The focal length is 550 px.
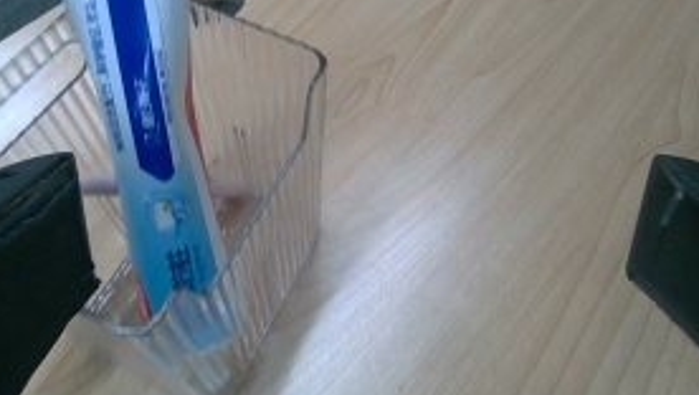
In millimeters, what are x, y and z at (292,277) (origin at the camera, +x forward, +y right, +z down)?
(244, -26, 35)

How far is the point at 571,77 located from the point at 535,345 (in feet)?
0.550

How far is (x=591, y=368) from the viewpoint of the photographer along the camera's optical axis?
23.3cm

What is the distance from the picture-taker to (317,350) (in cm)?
23.5

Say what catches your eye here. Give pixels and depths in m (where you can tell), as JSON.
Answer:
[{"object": "clear ribbed plastic cup", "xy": [277, 191]}, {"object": "flat pale wooden stick", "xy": [26, 105], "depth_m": 0.180}]

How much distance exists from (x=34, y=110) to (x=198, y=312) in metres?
0.092

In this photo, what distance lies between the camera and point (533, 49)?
1.113ft

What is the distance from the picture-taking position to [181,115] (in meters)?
0.176

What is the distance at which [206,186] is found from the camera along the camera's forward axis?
0.189 meters

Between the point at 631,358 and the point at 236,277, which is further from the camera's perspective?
the point at 631,358

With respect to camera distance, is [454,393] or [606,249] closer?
[454,393]

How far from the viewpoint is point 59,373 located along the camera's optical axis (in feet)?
0.750

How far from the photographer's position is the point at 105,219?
10.06 inches

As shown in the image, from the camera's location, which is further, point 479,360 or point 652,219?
point 479,360

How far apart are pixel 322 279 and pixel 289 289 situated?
0.052 feet

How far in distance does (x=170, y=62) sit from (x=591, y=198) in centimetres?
21.1

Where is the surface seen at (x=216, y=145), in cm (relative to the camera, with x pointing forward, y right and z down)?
(24.8, -6.1, -2.4)

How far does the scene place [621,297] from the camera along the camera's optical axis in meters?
0.250
